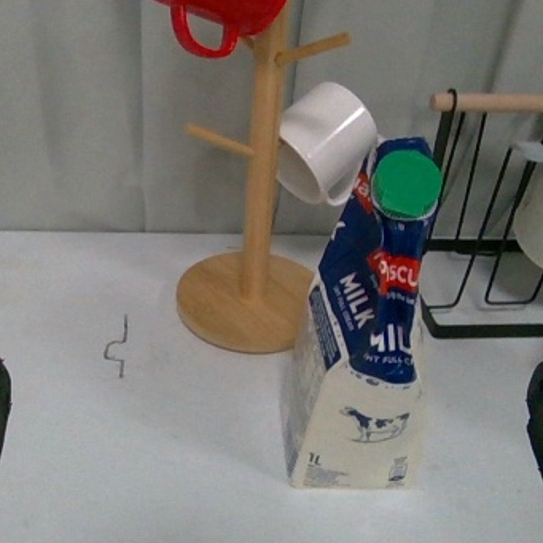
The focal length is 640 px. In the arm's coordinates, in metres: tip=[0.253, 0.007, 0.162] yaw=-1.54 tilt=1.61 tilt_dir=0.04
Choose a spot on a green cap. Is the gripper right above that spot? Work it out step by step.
Green cap: at (406, 175)
Going straight down, the gripper lands: below the picture
Error right in the picture ≈ 0.088 m
Error up in the picture ≈ 0.189 m
Picture right, in the arm's axes = (cos(yaw), sin(yaw)) = (cos(-1.54), sin(-1.54)) = (0.031, -1.000)
Picture up, in the arm's axes = (-sin(yaw), cos(yaw)) = (1.000, 0.031)
Move = error right × picture right + error up × picture up = 0.088 × (0.031, -1.000) + 0.189 × (1.000, 0.031) = (0.192, -0.082) m
Goal = tip + move = (0.253, 0.007) + (0.192, -0.082) = (0.445, -0.075) m
Length of the move = √(0.192² + (-0.082)²) = 0.209 m
Lined up (within 0.02 m)? 0.209 ≥ 0.02, so no
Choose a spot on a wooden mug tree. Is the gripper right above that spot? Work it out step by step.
Wooden mug tree: at (239, 298)
Going straight down, the gripper lands: below the picture
Error right in the picture ≈ 0.032 m
Error up in the picture ≈ 0.355 m
Picture right, in the arm's axes = (cos(yaw), sin(yaw)) = (cos(-1.54), sin(-1.54)) = (0.031, -1.000)
Picture up, in the arm's axes = (-sin(yaw), cos(yaw)) = (1.000, 0.031)
Move = error right × picture right + error up × picture up = 0.032 × (0.031, -1.000) + 0.355 × (1.000, 0.031) = (0.356, -0.021) m
Goal = tip + move = (0.253, 0.007) + (0.356, -0.021) = (0.609, -0.014) m
Length of the move = √(0.356² + (-0.021)²) = 0.357 m
Lined up (within 0.02 m)? 0.357 ≥ 0.02, so no
